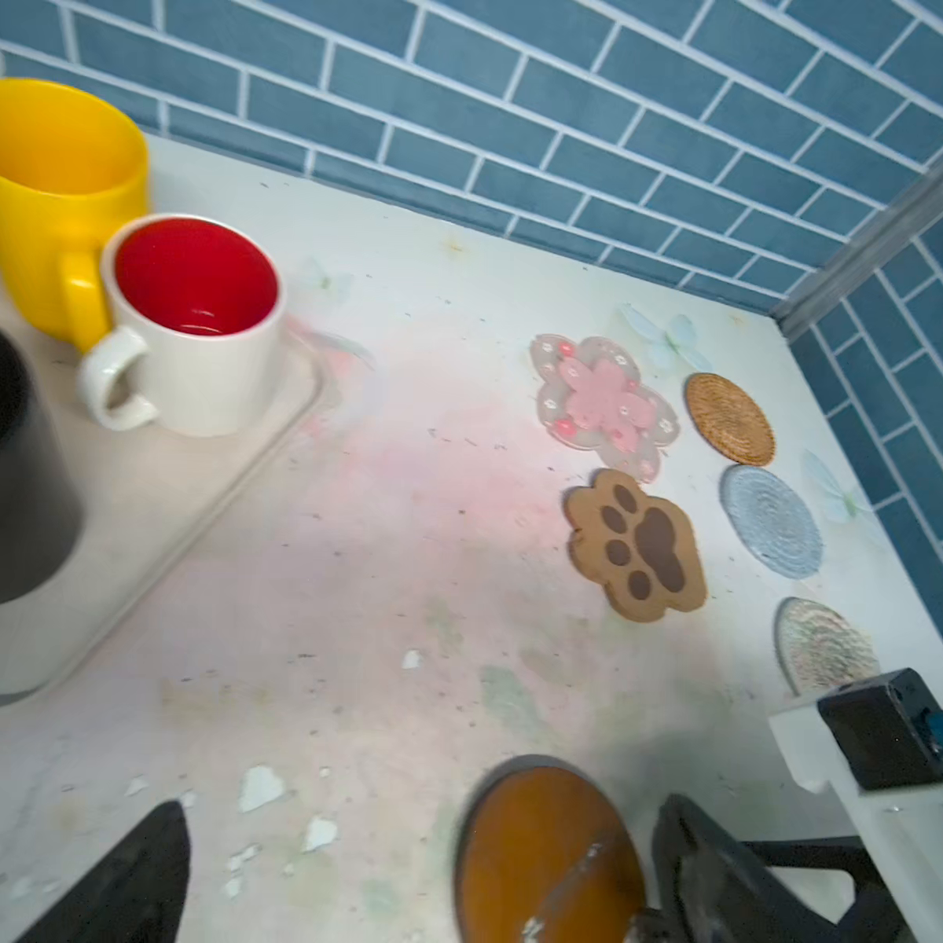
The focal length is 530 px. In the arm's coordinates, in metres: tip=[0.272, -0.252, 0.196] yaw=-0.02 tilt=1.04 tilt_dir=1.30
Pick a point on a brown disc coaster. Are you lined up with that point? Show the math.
Brown disc coaster: pixel (545, 866)
Spot straight below the gripper: (267, 819)
Offset right in the image ≈ 0.147 m
Offset up in the image ≈ -0.021 m
Image right, in the arm's axes = (cos(yaw), sin(yaw)) = (cos(-0.02), sin(-0.02)) = (1.000, -0.020)
Image up, in the arm's axes = (-sin(yaw), cos(yaw)) = (0.020, 1.000)
Move = offset right * image right + offset up * image up = 0.147 * (1.000, -0.020) + (-0.021) * (0.020, 1.000) = (0.147, -0.024) m
Target = tip + move = (0.272, -0.252) + (0.147, -0.024) = (0.419, -0.276) m
Distance to move = sqrt(0.147^2 + (-0.024)^2) = 0.149 m
Lined up (within 0.02 m)? 0.149 >= 0.02, so no
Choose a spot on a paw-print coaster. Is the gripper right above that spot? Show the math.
Paw-print coaster: pixel (635, 552)
Spot straight below the gripper: (267, 819)
Offset right in the image ≈ 0.250 m
Offset up in the image ≈ 0.164 m
Image right, in the arm's axes = (cos(yaw), sin(yaw)) = (cos(-0.02), sin(-0.02)) = (1.000, -0.020)
Image up, in the arm's axes = (-sin(yaw), cos(yaw)) = (0.020, 1.000)
Move = offset right * image right + offset up * image up = 0.250 * (1.000, -0.020) + 0.164 * (0.020, 1.000) = (0.253, 0.159) m
Target = tip + move = (0.272, -0.252) + (0.253, 0.159) = (0.525, -0.093) m
Distance to move = sqrt(0.253^2 + 0.159^2) = 0.299 m
Lined up (within 0.02 m)? 0.299 >= 0.02, so no
